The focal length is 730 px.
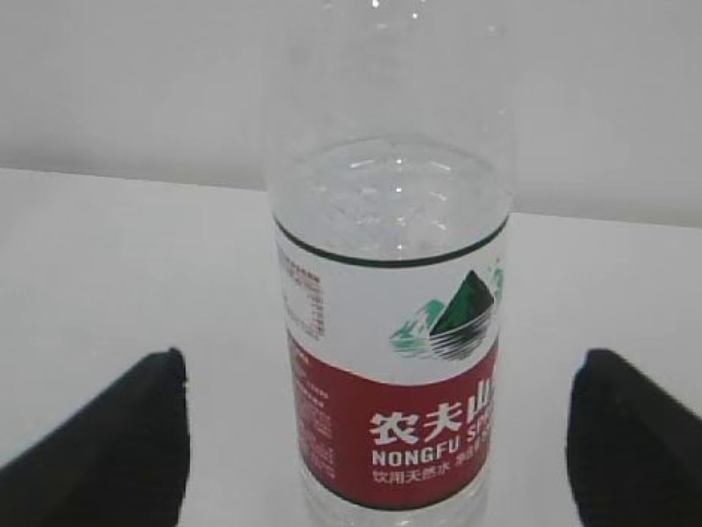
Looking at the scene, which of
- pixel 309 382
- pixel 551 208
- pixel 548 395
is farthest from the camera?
pixel 551 208

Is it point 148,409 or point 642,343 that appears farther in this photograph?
point 642,343

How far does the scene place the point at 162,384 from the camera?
10.4 cm

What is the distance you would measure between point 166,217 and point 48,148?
120 millimetres

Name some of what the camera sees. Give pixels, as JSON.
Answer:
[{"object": "Nongfu Spring water bottle", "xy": [392, 343]}]

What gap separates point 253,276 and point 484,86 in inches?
6.29

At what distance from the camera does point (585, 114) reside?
39.0 centimetres

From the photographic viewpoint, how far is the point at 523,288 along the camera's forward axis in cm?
35.9

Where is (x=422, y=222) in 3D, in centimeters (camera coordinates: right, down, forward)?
(1.7, -1.0, 17.0)

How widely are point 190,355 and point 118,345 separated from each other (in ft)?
0.115

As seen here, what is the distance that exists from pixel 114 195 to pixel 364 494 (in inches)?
11.63

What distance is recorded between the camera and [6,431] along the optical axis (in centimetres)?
30.2

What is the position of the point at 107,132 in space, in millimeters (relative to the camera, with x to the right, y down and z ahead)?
(-155, -83, 471)

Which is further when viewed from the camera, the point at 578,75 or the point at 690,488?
the point at 578,75

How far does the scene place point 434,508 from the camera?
226mm

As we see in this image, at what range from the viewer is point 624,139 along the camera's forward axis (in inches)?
15.53

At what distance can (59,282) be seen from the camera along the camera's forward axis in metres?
0.382

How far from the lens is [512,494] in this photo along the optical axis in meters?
0.264
